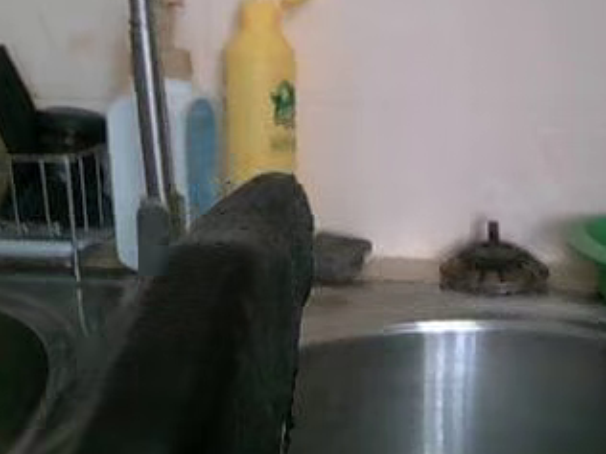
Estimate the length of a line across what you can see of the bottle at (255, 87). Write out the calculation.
True size: about 4.6 cm
Edge pixels: (225, 84), (294, 91)
Apparent size = sqrt((294 - 225)^2 + (91 - 84)^2) = 69 px
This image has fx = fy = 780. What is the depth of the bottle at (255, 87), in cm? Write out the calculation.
Distance from the camera = focal length * true size / apparent size = 780 * 4.6 / 69 = 52.0 cm
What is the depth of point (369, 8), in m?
0.545
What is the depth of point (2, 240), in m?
0.515
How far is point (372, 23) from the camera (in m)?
0.546
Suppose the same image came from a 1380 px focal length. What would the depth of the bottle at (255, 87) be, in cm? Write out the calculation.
Distance from the camera = focal length * true size / apparent size = 1380 * 4.6 / 69 = 92.0 cm
